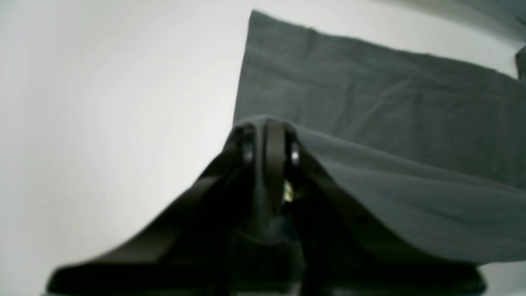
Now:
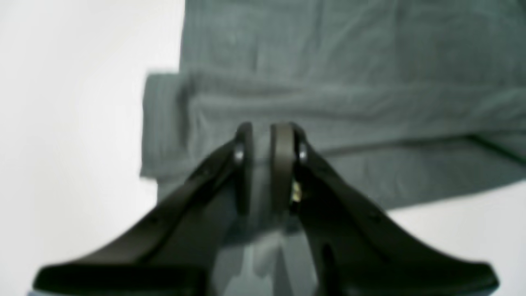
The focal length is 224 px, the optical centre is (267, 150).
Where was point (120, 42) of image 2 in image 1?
[185, 103]
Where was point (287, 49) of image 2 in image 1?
[323, 122]
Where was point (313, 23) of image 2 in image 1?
[346, 100]
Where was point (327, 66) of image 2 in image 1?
[355, 141]
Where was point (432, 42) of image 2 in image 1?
[445, 125]
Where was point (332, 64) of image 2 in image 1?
[360, 139]
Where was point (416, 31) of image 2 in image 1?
[432, 114]
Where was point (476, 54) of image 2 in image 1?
[482, 140]
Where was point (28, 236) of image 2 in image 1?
hidden
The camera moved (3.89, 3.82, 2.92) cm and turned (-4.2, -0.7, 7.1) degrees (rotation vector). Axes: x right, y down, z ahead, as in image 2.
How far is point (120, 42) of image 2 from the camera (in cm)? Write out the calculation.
Same point in image 1: (185, 103)
Lens distortion: small
With the camera's turn undone = (185, 103) rotated by (4.2, 0.7, -7.1) degrees = (180, 96)
Disparity in x = 180 − 120 = 60 px
Pixels from centre = 180 − 267 = -87 px
Depth = (focal length × move right − pixels from centre × move ahead) ÷ disparity = (224 × 3.89 − (-87) × 2.92) ÷ 60 = (871.36 − (-254.04)) ÷ 60 = 1125.4 ÷ 60 = 18.8 cm
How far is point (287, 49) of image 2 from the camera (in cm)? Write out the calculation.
Same point in image 1: (323, 122)
Lens distortion: small
With the camera's turn undone = (323, 122) rotated by (4.2, 0.7, -7.1) degrees = (322, 98)
Disparity in y = 98 − 49 = 49 px
Pixels from centre = 98 − 150 = -52 px
Depth = (focal length × move down − pixels from centre × move ahead) ÷ disparity = (224 × 3.82 − (-52) × 2.92) ÷ 49 = (855.68 − (-151.84)) ÷ 49 = 1007.52 ÷ 49 = 20.6 cm
